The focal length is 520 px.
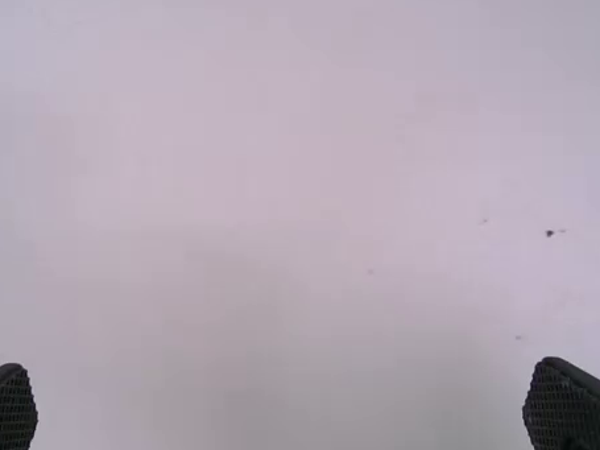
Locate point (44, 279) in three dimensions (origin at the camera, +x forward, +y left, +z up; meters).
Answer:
(0.228, 0.116, -0.024)

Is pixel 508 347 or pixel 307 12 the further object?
pixel 307 12

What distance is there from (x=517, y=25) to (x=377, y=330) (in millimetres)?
129

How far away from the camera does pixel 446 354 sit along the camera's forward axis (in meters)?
0.183

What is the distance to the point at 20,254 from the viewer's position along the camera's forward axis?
234mm

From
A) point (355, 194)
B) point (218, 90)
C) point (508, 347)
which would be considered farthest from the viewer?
point (218, 90)

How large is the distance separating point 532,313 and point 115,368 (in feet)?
0.529

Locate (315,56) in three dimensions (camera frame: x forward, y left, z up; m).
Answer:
(0.216, -0.007, 0.072)

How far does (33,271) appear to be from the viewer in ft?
0.756

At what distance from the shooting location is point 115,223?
22.4 centimetres

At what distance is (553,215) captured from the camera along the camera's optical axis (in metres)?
0.183

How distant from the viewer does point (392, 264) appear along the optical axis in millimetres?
193

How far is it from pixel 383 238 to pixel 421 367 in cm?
4.8

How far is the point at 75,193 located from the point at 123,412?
0.325ft

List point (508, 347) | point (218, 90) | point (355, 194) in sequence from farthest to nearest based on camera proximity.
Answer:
point (218, 90)
point (355, 194)
point (508, 347)

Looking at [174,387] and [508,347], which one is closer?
[508,347]

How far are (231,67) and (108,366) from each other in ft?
0.452

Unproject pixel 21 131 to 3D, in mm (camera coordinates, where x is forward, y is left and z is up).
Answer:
(248, 139, 47)

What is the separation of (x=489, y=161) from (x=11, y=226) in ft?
0.701

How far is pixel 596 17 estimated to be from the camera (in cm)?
19.2

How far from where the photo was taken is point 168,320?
210mm

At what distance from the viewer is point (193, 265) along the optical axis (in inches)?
8.33

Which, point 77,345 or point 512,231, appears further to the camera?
point 77,345
